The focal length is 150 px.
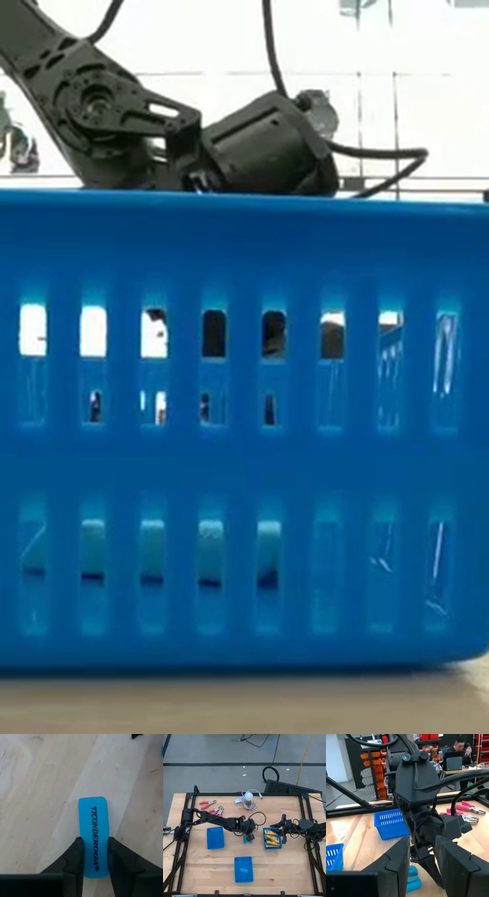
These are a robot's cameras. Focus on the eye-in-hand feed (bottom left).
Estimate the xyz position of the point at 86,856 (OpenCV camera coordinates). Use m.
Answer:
(0.003, 0.027, 0.098)

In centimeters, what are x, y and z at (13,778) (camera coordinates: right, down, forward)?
(-5.5, -3.0, 11.8)

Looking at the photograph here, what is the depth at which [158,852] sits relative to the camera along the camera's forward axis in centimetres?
10.1

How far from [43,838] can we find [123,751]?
0.307 ft

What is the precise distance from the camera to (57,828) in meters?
0.108

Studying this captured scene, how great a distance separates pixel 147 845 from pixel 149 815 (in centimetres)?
2.2

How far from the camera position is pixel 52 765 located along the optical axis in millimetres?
120

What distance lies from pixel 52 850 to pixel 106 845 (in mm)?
38

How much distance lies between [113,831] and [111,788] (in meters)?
0.033

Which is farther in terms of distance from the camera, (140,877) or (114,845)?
(114,845)

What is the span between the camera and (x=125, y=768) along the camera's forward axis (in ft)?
0.381

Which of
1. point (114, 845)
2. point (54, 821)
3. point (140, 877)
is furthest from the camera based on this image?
point (54, 821)

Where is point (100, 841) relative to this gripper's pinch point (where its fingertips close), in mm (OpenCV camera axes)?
(4, -2, -9)

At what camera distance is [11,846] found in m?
0.106

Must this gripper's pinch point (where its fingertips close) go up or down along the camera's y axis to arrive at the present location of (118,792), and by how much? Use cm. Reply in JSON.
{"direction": "up", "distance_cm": 3.8}

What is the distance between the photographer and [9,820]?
11.1 centimetres

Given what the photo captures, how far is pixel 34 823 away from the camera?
109mm

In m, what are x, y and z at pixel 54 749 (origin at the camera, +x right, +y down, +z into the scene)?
(-0.023, -0.055, 0.123)

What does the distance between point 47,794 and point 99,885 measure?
76 millimetres

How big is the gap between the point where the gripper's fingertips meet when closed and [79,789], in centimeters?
4.2

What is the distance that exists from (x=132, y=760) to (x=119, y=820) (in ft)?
0.164

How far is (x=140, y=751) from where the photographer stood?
0.119m

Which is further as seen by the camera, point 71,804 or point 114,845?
point 71,804

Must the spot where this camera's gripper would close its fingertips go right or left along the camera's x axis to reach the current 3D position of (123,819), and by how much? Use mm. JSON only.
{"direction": "right", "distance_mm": 21}

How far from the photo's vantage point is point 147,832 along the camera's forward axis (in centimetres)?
10.5

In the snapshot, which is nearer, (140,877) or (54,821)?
(140,877)

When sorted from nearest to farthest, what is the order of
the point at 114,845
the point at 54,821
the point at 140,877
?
the point at 140,877 < the point at 114,845 < the point at 54,821
